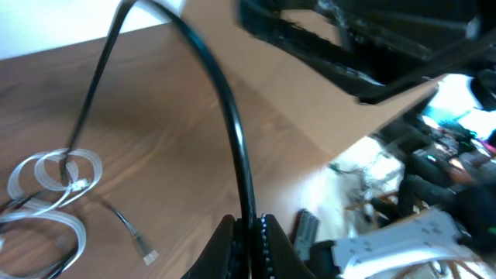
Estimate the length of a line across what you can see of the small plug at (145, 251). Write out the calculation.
True size ≈ 5.2 cm
Opposite edges: (135, 238), (153, 261)
Apparent size = √((153 - 135)² + (261 - 238)²) = 29 px
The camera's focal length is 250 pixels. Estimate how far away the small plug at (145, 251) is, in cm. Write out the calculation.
Depth = focal length · true size / apparent size = 250 · 5.2 / 29 = 44.8 cm
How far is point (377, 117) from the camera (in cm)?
84.6
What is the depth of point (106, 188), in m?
0.47
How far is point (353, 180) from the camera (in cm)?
270.2
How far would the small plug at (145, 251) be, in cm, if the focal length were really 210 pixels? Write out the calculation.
Depth = focal length · true size / apparent size = 210 · 5.2 / 29 = 37.7 cm
